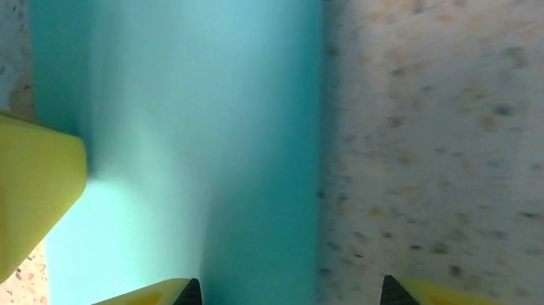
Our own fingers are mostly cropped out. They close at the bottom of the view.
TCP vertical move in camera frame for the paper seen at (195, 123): Up.
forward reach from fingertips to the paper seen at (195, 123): 1.2 in.
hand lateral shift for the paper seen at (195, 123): 0.9 in to the left.
